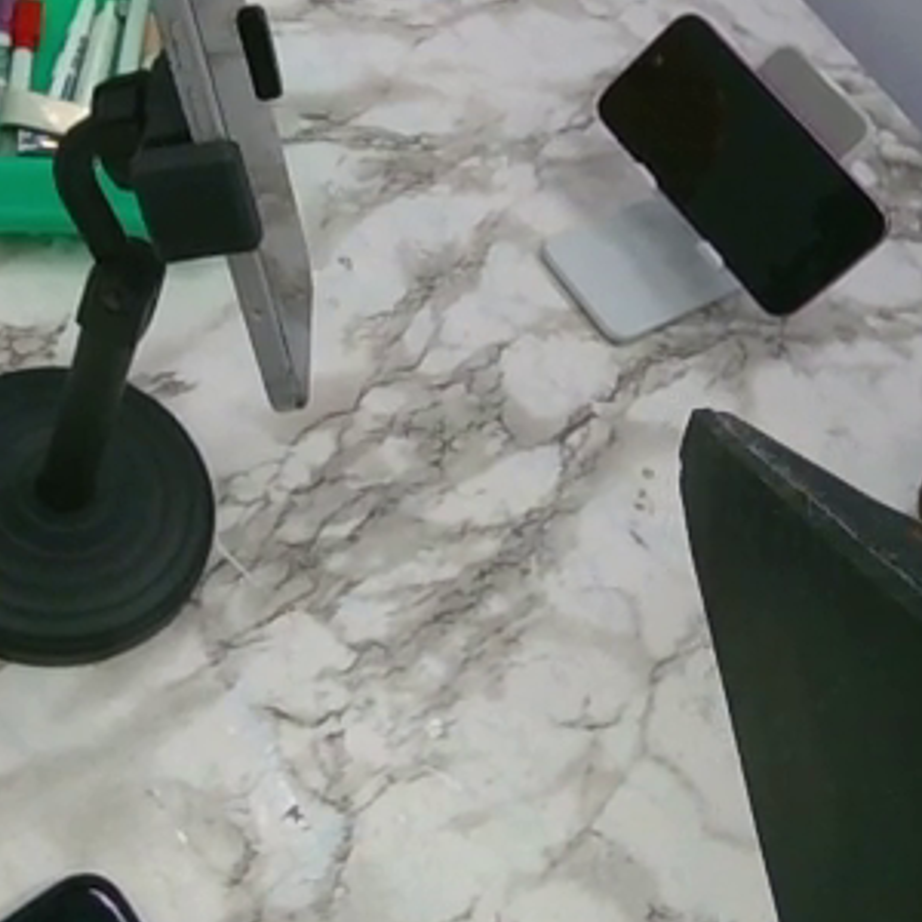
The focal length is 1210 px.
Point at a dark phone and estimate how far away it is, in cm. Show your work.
Pixel: (696, 118)
Edge pixels: (644, 53), (838, 279)
Span in pixels = √((838 - 644)² + (279 - 53)²) = 298 px
Real span ≈ 14.4 cm
Distance = focal length × real span / span in pixels = 1210 × 14.4 / 298 = 58.5 cm
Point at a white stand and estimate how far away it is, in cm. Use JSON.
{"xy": [634, 271], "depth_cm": 61.5}
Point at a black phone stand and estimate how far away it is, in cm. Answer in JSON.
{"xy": [96, 505], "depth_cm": 42.5}
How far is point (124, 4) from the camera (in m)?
0.593
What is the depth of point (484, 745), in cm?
43.9
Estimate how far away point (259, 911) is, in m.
0.380
